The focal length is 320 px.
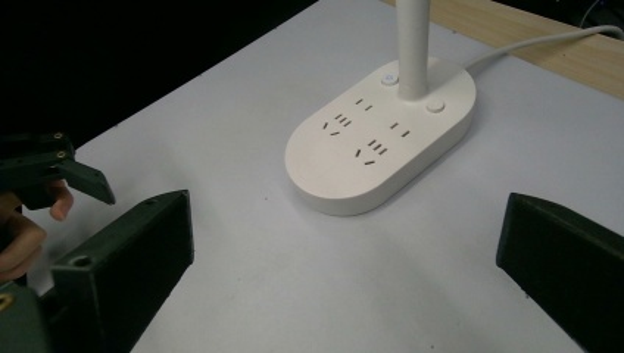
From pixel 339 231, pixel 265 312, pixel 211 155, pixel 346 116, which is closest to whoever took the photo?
pixel 265 312

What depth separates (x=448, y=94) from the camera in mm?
265

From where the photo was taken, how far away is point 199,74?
0.484 metres

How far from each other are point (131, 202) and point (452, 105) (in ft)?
1.058

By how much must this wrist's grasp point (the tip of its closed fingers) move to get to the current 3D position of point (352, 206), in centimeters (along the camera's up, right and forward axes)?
(-1.7, 2.3, 13.3)

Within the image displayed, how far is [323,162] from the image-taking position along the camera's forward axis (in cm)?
25.9

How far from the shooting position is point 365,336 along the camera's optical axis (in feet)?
0.682

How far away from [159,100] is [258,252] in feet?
0.926

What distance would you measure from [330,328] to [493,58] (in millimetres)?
296

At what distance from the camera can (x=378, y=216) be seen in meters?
0.253

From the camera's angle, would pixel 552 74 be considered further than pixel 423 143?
Yes

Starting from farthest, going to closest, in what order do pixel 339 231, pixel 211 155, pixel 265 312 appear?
pixel 211 155 → pixel 339 231 → pixel 265 312

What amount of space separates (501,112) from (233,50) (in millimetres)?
383

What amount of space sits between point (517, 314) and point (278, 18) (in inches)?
19.30

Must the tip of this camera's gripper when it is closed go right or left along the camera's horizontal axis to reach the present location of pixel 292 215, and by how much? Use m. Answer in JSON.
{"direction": "left", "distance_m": 0.025}

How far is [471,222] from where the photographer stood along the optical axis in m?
0.232

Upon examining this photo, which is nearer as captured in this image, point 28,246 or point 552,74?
point 28,246

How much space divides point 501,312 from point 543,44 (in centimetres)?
29.4

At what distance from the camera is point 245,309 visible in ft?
0.782

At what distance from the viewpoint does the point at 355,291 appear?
225mm

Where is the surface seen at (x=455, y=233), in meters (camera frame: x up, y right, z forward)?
(-0.041, 0.104, 0.230)

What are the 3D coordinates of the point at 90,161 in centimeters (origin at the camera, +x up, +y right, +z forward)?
(1.9, -27.2, 39.1)

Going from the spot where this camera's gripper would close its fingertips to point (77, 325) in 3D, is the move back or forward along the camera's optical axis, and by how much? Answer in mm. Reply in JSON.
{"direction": "back", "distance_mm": 54}

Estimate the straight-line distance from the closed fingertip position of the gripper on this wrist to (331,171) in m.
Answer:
0.140

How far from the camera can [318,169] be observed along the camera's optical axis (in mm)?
256

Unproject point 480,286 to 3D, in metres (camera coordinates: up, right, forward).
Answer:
(-0.072, 0.110, 0.207)
